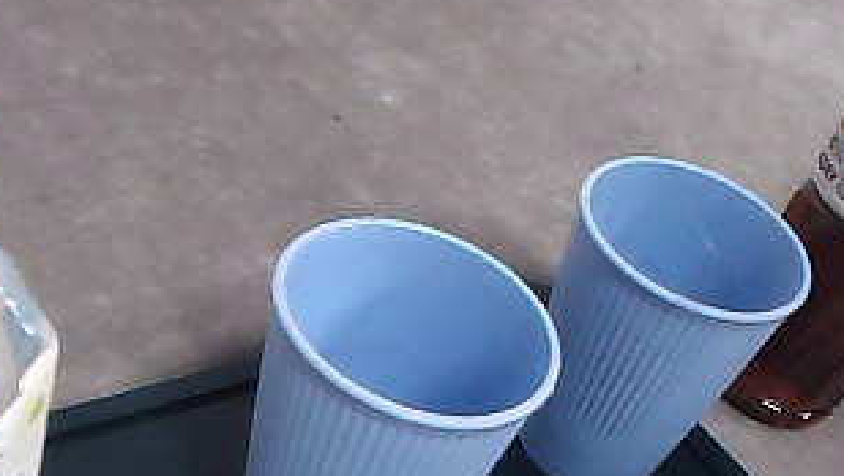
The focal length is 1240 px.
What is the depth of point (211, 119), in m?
0.57
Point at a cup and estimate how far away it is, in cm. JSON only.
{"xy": [662, 335], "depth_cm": 40.4}
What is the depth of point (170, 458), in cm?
42.0
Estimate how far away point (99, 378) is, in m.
0.44
